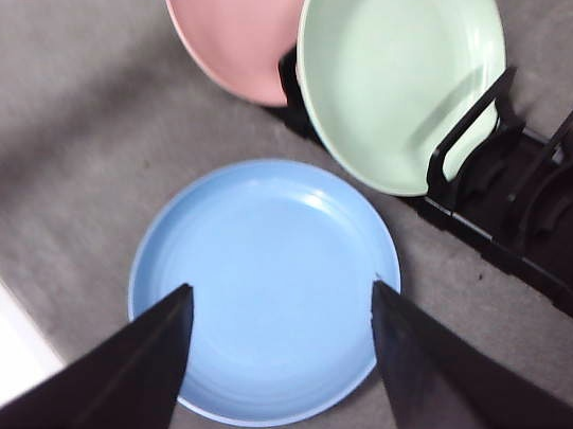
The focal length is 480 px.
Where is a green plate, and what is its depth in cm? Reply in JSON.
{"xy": [398, 58], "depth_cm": 38.2}
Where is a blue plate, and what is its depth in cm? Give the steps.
Pixel: (266, 286)
Edges: (201, 177), (335, 404)
Size in the image = sqrt((335 - 201)^2 + (404 - 177)^2) = 264 px
True size: about 20.2 cm
Depth = focal length * true size / size in the image = 480 * 20.2 / 264 = 36.7 cm
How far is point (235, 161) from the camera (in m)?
0.439
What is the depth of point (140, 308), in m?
0.355
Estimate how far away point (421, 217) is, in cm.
38.9
